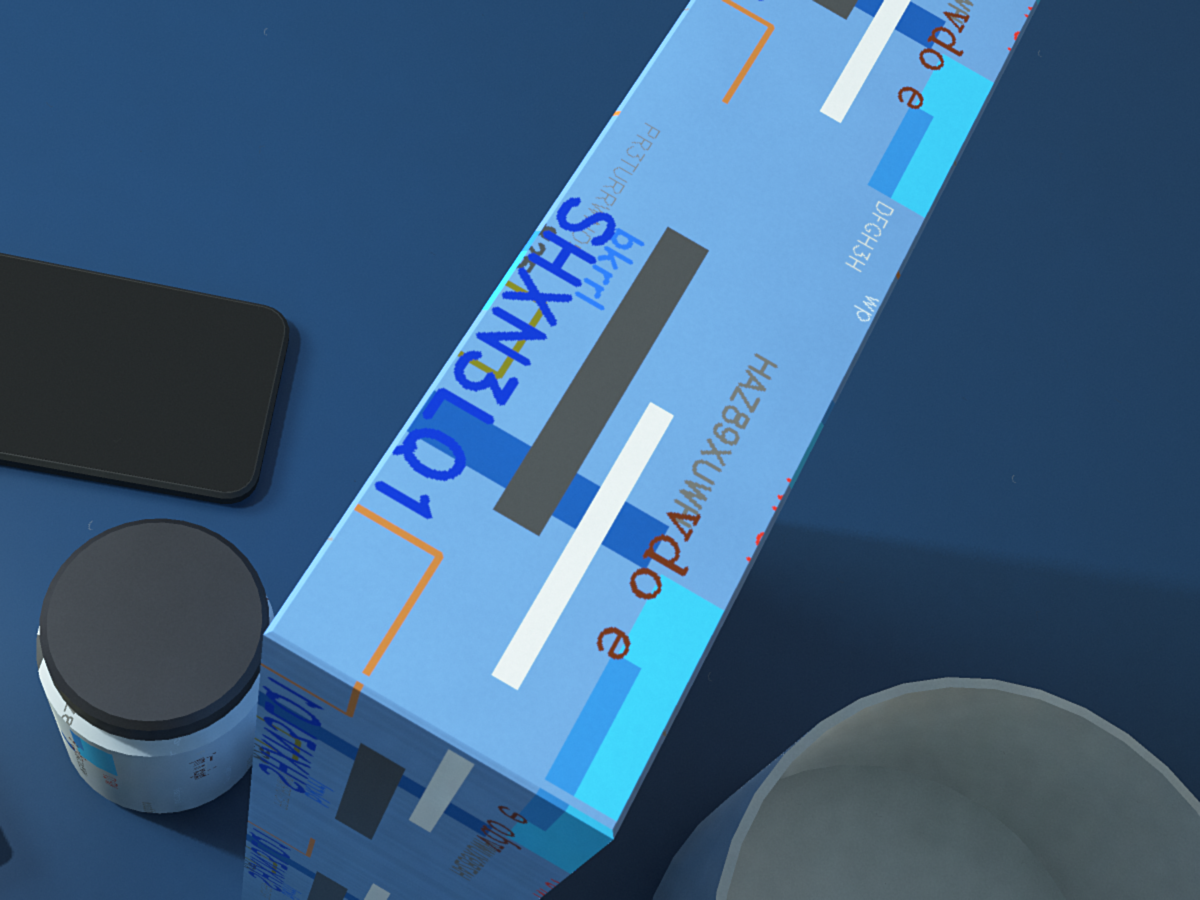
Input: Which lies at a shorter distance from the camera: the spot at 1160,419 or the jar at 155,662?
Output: the jar at 155,662
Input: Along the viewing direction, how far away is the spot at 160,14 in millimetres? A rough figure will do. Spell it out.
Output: six hundred five millimetres
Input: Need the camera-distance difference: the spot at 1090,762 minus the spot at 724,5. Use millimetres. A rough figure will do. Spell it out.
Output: two hundred eighteen millimetres
